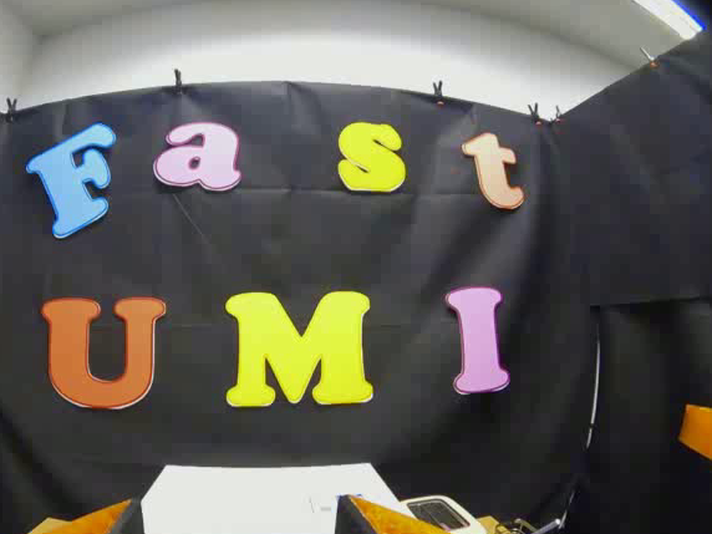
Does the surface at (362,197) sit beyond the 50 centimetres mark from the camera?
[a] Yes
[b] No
[a]
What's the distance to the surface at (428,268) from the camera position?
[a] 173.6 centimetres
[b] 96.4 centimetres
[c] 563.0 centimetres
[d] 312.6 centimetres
[b]
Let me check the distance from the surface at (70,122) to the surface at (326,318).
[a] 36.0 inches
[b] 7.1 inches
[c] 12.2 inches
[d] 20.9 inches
[a]
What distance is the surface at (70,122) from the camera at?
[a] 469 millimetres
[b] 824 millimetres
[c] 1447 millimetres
[b]
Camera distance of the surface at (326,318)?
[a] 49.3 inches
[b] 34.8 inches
[b]
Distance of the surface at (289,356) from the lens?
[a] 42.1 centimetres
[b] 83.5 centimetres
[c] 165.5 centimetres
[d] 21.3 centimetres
[b]
